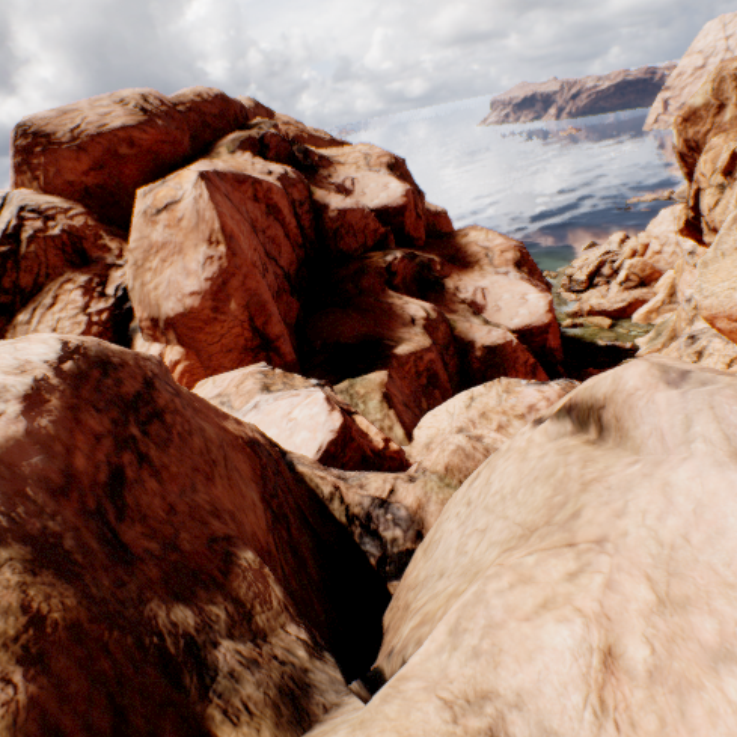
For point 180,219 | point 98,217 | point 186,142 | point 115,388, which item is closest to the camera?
point 115,388

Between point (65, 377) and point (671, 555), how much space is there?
2.36 m

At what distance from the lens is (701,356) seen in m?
30.2

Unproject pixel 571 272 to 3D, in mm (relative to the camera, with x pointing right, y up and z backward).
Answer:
(27276, 13081, -67599)

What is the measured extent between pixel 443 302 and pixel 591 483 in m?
37.4

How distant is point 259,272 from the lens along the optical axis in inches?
1117

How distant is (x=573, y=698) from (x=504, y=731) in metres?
0.18

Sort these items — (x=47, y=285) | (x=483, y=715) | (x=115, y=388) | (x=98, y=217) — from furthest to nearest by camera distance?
(x=98, y=217) → (x=47, y=285) → (x=115, y=388) → (x=483, y=715)

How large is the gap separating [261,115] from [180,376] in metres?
38.9

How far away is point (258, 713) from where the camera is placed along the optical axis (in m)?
1.31

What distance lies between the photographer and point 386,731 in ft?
3.71

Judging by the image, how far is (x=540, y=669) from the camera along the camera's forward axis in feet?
3.94

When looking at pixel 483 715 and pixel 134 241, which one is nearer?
pixel 483 715

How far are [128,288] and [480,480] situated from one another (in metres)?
31.0

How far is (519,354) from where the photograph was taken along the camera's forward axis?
117 feet

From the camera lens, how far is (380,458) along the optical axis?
16.8 metres

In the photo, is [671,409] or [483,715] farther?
[671,409]

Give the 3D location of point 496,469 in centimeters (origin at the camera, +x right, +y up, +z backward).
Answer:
(68, -54, -264)

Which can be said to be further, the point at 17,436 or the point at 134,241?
the point at 134,241

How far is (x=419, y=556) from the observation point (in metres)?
3.08

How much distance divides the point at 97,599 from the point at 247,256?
27.0m

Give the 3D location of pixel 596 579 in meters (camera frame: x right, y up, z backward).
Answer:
(0.63, -0.59, -1.38)

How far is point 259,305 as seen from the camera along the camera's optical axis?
25.6m
